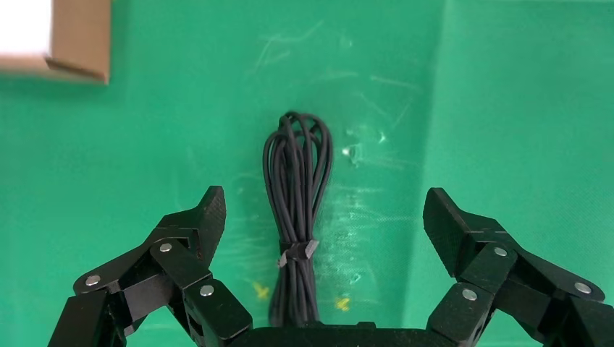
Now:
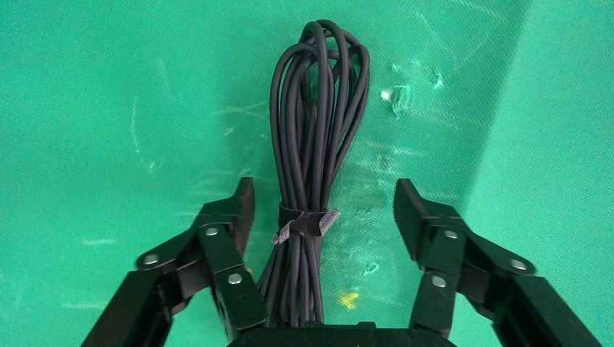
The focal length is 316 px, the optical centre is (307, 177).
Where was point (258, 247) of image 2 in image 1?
[271, 271]
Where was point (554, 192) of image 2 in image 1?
[484, 206]
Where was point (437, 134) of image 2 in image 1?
[387, 174]
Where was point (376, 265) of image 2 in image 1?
[359, 275]
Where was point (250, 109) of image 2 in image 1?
[252, 173]
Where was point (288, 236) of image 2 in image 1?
[286, 261]
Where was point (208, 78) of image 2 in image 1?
[222, 156]
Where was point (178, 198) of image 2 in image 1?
hidden
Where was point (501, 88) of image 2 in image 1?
[428, 136]
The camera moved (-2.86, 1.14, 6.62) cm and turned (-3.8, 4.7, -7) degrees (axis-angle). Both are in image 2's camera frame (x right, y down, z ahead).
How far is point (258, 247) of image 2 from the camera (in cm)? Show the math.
In image 1: (271, 271)
Lens distortion: small
Corrected for the turn = (271, 271) rotated by (3.8, -4.7, 7) degrees = (235, 243)
Shift in x = 235 - 258 = -23 px
Pixels from centre = 235 - 307 = -72 px
Depth = (focal length * move right - pixels from centre * move ahead) / shift = (316 * (-2.86) - (-72) * 6.62) / (-23) = (-903.76 - (-476.64)) / (-23) = -427.12 / (-23) = 18.6 cm
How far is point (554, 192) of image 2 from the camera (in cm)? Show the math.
In image 1: (484, 206)
Lens distortion: small
Corrected for the turn = (484, 206) rotated by (3.8, -4.7, 7) degrees = (447, 203)
Shift in x = 447 - 554 = -107 px
Pixels from centre = 447 - 307 = 140 px
Depth = (focal length * move right - pixels from centre * move ahead) / shift = (316 * (-2.86) - 140 * 6.62) / (-107) = (-903.76 - 926.8) / (-107) = -1830.56 / (-107) = 17.1 cm
